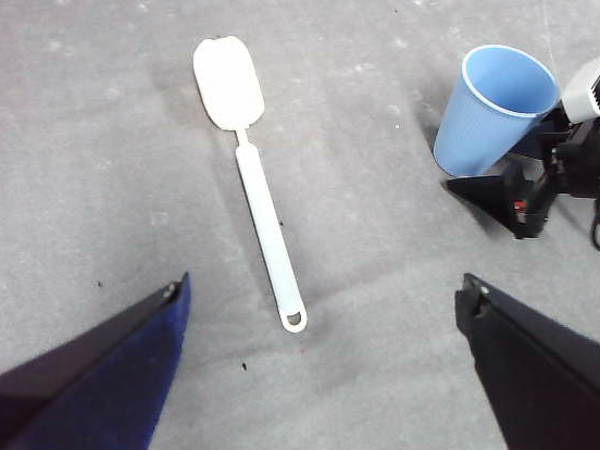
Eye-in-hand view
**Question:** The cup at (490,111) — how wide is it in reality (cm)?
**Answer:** Around 7.2 cm

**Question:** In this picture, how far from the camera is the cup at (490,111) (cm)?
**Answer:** Around 39.4 cm

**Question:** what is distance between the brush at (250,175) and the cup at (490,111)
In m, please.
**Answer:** Around 0.203 m

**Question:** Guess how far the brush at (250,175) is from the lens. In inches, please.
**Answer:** Around 16.4 in

